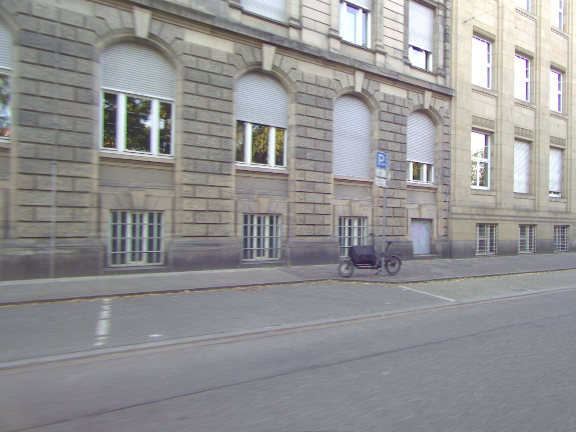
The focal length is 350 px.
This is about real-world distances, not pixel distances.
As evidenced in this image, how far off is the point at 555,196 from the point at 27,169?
908 inches

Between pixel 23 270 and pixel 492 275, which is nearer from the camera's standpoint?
pixel 23 270

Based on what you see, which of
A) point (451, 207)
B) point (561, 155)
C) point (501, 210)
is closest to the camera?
point (451, 207)

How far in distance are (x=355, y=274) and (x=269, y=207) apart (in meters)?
3.43

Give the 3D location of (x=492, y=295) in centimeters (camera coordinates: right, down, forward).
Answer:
(461, 172, 766)

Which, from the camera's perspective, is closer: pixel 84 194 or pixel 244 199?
pixel 84 194

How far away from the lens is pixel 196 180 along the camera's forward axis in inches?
396

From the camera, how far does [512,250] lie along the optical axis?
16401mm

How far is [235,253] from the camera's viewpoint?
34.3ft

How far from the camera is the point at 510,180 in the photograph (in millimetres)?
17140

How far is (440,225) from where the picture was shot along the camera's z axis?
14.6 metres

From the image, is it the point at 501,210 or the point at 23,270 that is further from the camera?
the point at 501,210

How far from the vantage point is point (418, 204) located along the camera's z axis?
14086 mm

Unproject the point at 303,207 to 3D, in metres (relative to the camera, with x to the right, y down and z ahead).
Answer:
(0.52, -0.26, 11.58)

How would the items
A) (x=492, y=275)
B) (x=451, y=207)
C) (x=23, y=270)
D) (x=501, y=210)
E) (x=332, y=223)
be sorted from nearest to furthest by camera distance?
(x=23, y=270)
(x=492, y=275)
(x=332, y=223)
(x=451, y=207)
(x=501, y=210)

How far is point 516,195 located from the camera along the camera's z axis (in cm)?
1709

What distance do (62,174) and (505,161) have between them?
58.1 ft

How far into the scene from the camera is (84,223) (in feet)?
29.2

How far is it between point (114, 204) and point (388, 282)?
23.6ft

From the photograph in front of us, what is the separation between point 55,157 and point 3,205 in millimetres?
1470

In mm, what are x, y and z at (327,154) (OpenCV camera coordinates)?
(1377, -2012, 12060)

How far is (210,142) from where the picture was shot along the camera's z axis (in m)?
10.2

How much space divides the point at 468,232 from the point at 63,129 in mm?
14788
